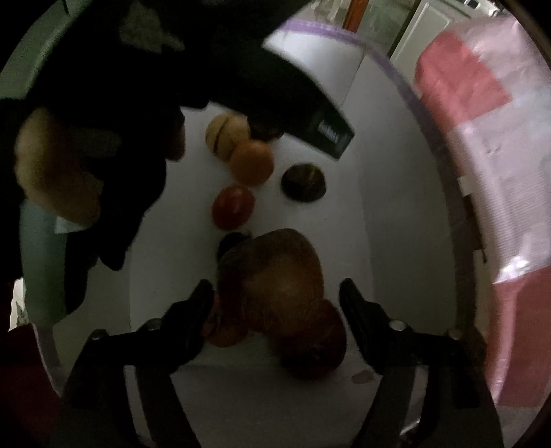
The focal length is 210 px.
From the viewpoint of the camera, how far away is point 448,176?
9.8 centimetres

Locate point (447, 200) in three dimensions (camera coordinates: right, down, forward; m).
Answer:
(0.108, -0.018, 0.101)

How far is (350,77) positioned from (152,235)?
27.5 centimetres

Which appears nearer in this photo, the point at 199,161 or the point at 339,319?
the point at 339,319

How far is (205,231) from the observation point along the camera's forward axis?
0.623 feet

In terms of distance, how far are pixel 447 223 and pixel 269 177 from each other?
15.6cm

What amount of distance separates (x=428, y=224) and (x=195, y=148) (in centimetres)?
23.1

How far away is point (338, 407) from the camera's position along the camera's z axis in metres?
0.105

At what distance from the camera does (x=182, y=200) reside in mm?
195

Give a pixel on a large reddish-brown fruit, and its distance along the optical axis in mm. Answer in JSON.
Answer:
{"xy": [276, 275], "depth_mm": 86}

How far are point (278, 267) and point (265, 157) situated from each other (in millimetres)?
123

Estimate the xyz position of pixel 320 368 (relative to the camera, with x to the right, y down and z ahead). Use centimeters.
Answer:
(3.6, 11.2, 14.2)

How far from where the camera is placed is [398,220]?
0.503ft

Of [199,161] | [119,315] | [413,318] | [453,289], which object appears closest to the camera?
[453,289]

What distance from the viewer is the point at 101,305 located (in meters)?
0.133

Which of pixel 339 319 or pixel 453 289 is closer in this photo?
pixel 453 289

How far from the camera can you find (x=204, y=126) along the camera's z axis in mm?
219

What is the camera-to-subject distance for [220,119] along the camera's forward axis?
0.183 meters
